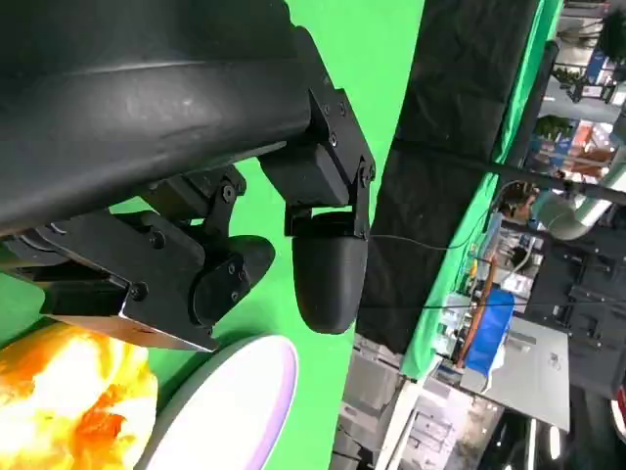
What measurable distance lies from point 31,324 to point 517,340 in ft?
5.485

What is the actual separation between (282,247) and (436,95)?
683 millimetres

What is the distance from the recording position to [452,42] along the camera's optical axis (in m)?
0.812

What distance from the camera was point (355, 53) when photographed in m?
0.344

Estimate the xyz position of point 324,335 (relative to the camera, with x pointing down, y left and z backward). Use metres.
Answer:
(0.130, -0.008, -0.509)

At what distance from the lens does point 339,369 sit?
0.631 m

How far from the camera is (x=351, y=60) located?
34.2 centimetres

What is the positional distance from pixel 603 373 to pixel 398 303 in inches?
64.02

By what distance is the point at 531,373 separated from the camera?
55.37 inches

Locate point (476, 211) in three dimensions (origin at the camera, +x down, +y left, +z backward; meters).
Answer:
(-0.062, -0.381, -0.925)

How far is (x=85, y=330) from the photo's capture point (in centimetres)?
16.0

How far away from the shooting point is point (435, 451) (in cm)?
590.3

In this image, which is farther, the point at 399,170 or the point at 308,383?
the point at 399,170

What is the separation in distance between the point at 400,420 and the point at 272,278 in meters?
1.343

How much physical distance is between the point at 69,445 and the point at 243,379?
186 millimetres

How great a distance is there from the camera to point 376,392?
1442mm

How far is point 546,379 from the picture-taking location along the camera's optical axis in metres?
1.385

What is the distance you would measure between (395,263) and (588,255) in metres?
1.721

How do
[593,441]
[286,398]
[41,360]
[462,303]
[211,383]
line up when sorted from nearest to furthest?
1. [41,360]
2. [211,383]
3. [286,398]
4. [462,303]
5. [593,441]

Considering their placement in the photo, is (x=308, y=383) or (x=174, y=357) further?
(x=308, y=383)

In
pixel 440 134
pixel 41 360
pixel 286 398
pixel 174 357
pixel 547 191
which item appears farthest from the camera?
pixel 547 191

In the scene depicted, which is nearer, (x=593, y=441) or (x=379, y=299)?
(x=379, y=299)

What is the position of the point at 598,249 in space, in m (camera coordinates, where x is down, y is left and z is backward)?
(0.070, -1.547, -2.106)
